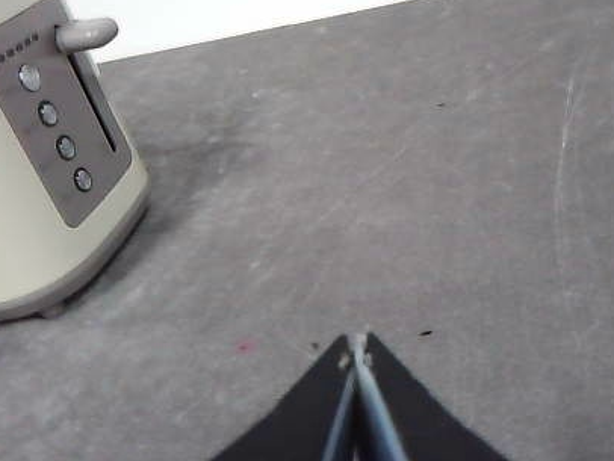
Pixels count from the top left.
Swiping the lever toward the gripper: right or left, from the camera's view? Right.
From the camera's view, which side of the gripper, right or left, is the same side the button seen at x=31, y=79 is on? Left.
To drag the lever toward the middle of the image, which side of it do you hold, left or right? Right.
